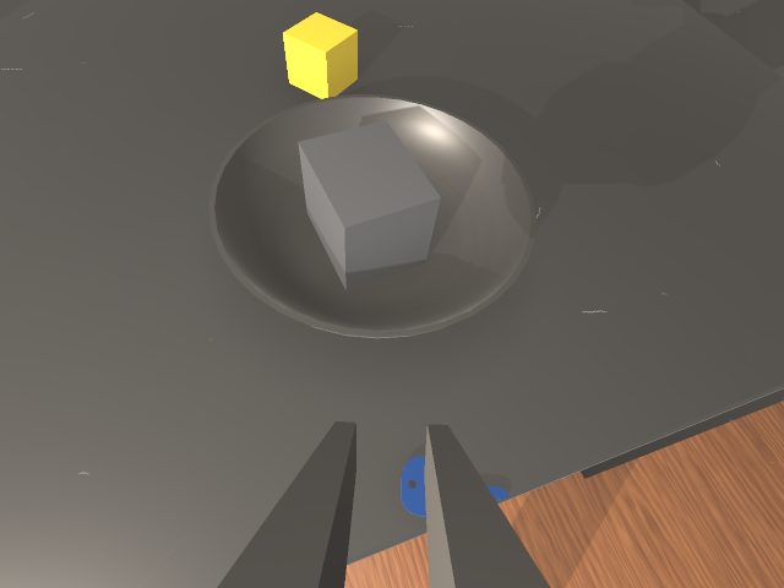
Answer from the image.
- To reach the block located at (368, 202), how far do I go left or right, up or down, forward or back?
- Left: 1.4 centimetres / up: 4.1 centimetres / forward: 13.4 centimetres.
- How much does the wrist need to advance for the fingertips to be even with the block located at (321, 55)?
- 27.8 centimetres.
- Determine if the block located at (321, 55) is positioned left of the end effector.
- Yes.
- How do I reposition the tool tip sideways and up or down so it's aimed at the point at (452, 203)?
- Right: 3.7 centimetres / up: 3.0 centimetres.
